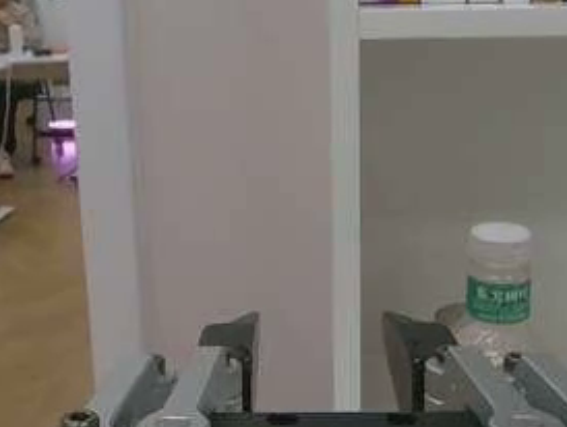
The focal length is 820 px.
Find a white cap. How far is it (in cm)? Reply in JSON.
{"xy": [493, 241], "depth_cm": 51.3}
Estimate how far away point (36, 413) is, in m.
2.105
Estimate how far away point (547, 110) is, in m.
0.741
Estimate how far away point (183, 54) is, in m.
0.757
